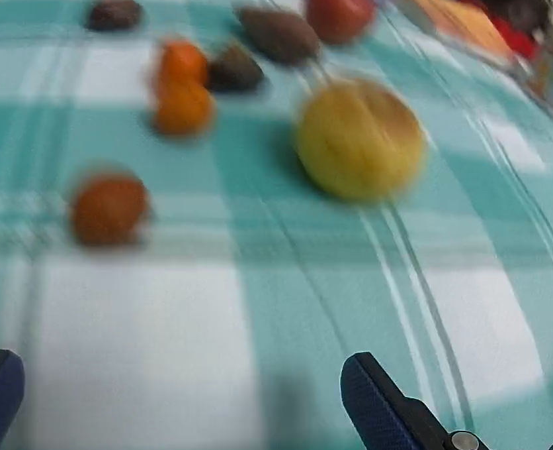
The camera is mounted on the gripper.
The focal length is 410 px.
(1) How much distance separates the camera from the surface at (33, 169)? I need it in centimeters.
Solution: 15.9 cm
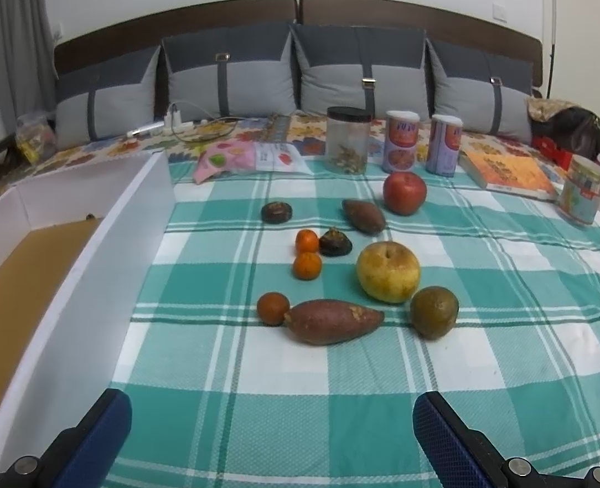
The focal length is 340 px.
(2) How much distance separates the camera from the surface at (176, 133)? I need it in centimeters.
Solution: 121.3 cm
